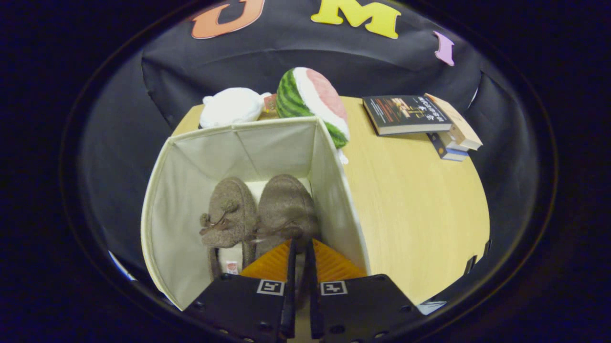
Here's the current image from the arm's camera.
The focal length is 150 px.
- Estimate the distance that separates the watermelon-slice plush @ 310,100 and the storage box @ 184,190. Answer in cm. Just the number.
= 27.6
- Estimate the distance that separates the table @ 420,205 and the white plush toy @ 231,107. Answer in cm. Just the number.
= 50.1
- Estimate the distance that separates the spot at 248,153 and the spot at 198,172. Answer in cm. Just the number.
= 11.1
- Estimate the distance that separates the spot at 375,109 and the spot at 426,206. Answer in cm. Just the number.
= 34.1
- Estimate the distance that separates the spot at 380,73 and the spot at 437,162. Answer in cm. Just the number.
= 47.3
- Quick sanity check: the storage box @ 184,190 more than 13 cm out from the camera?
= Yes
